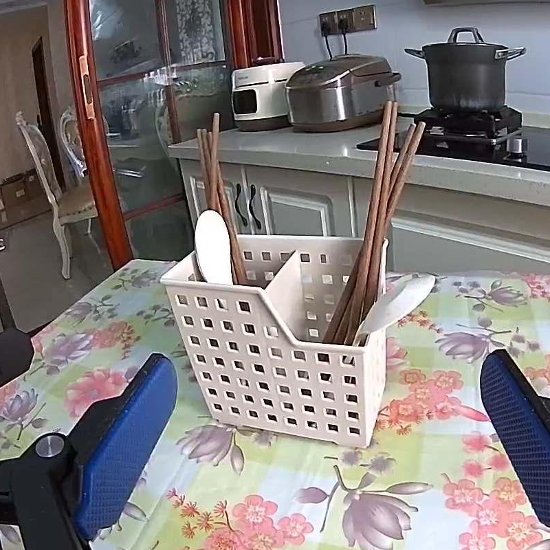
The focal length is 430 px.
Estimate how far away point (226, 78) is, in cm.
168.1
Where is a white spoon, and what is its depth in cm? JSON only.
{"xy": [210, 235], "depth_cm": 32.7}
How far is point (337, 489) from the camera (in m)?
0.277
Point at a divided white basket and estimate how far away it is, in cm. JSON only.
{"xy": [264, 368], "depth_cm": 29.5}
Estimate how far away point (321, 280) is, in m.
0.342
